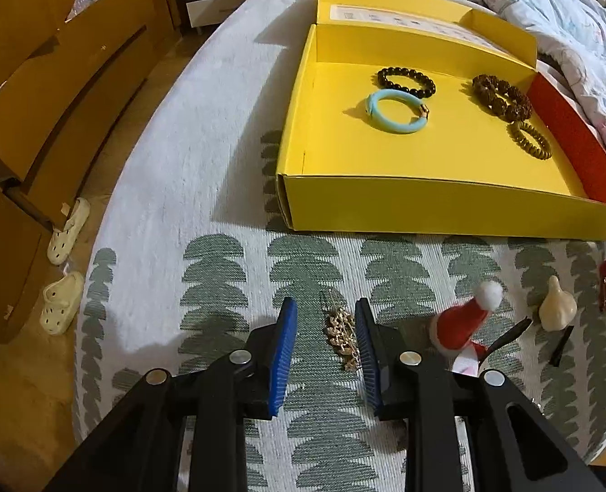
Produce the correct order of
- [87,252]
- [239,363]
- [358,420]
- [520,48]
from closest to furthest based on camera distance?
[239,363], [358,420], [520,48], [87,252]

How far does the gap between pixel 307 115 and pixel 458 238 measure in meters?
0.162

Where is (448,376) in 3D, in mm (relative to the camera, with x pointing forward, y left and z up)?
(67, -41, -39)

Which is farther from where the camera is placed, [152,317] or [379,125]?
[379,125]

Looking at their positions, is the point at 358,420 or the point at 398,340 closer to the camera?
the point at 398,340

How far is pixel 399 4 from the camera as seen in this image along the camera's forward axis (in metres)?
0.368

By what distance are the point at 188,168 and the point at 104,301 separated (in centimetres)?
13.4

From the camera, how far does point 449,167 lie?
202mm

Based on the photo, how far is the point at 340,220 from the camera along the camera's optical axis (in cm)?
17.2

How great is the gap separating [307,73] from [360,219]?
148mm

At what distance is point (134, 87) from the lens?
0.829 m

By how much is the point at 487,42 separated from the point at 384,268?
42.8cm

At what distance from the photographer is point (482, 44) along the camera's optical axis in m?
0.260

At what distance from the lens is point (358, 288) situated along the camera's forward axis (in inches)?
7.02

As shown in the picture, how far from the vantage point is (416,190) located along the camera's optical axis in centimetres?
14.1

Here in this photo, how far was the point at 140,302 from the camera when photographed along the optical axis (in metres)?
0.177

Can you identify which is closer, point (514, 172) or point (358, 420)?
point (358, 420)

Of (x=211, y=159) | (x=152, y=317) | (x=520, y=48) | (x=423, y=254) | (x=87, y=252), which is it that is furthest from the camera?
(x=87, y=252)

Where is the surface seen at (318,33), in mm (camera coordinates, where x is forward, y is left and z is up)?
(263, -14, 253)

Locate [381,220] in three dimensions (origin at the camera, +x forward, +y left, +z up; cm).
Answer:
(16.9, -4.9, 1.6)

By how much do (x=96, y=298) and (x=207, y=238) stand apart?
0.398 feet

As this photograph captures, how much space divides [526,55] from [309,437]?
0.522m

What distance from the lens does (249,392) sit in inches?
2.81
